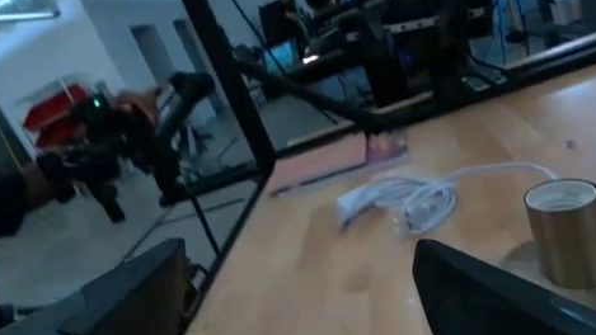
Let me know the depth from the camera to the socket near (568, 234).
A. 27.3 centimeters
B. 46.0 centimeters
A
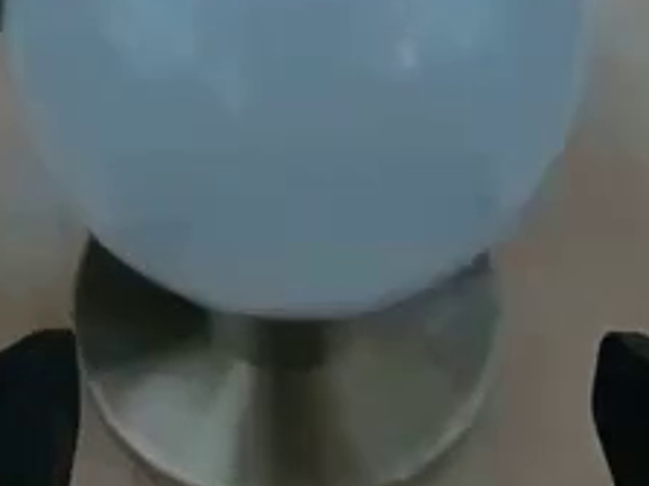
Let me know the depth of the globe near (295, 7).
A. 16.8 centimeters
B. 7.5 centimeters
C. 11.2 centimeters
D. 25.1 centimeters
C
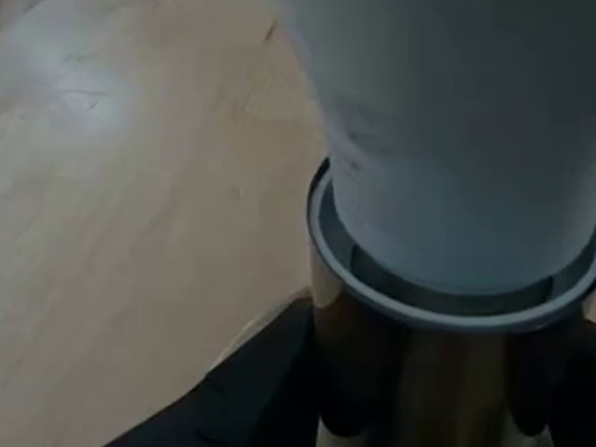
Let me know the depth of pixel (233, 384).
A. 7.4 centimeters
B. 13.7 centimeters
A
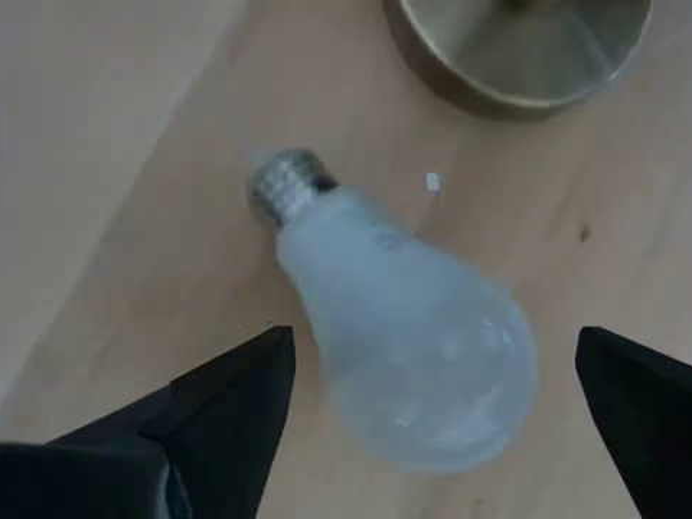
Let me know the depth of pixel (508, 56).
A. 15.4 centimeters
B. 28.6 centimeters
A
